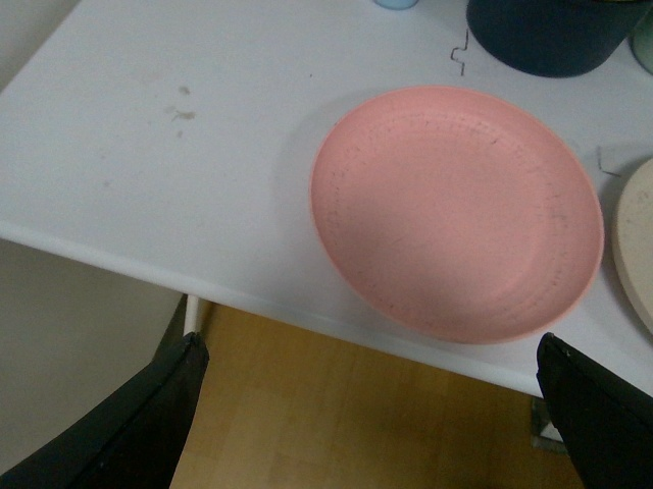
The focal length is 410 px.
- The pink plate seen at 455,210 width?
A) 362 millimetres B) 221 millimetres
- B
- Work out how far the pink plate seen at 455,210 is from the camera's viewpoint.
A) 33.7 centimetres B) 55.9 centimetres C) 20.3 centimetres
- A
